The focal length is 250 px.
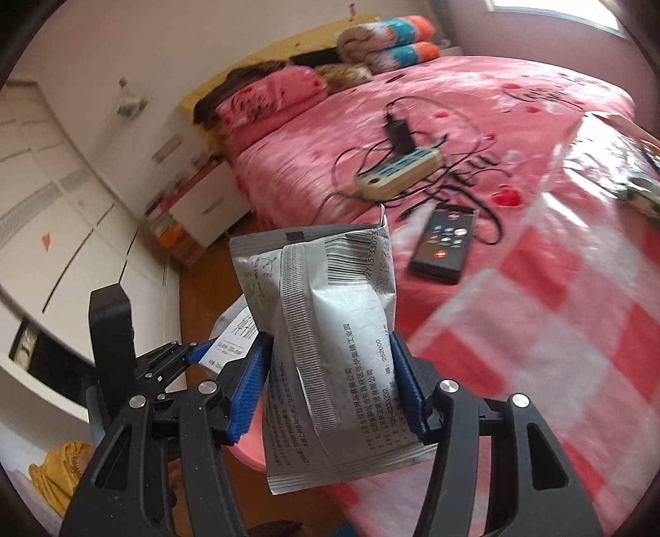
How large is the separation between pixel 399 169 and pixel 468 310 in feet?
1.109

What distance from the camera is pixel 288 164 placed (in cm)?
74.9

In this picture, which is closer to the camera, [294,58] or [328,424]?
[328,424]

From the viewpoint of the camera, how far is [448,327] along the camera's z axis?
15.0 centimetres

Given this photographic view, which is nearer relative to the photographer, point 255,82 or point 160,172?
point 255,82

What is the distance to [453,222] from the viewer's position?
12.43 inches

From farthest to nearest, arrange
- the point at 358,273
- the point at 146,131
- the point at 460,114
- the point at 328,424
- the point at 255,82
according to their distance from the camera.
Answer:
1. the point at 146,131
2. the point at 255,82
3. the point at 460,114
4. the point at 358,273
5. the point at 328,424

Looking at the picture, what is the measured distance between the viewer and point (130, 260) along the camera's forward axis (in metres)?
1.269

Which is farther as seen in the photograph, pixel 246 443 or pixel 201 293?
pixel 201 293

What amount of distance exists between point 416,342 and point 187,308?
5.262 feet

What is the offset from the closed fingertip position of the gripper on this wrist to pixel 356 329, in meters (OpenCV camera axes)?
(0.008, -0.014, -0.030)

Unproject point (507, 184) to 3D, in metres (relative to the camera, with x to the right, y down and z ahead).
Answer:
(0.281, -0.143, 0.318)

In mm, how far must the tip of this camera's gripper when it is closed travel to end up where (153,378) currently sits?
155

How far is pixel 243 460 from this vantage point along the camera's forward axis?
207 millimetres

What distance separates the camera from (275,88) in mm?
1138

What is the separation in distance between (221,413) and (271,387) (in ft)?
0.122

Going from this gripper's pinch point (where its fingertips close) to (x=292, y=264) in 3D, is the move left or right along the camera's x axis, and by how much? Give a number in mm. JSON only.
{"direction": "left", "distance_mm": 19}

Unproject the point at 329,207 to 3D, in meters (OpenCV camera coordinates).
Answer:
(-0.005, -0.126, 0.476)

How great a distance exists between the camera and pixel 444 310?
166mm

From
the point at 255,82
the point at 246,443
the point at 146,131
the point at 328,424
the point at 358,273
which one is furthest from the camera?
the point at 146,131

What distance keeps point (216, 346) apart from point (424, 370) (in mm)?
198

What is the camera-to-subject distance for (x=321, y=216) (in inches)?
18.97

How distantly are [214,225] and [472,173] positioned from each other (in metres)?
1.619

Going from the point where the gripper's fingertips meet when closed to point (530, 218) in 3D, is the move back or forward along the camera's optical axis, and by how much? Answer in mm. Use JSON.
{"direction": "forward", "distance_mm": 31}

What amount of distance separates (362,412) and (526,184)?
41.4 cm

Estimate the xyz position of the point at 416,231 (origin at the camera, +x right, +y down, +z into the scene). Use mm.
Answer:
(116, -59, 336)

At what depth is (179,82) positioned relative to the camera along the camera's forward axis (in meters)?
1.222
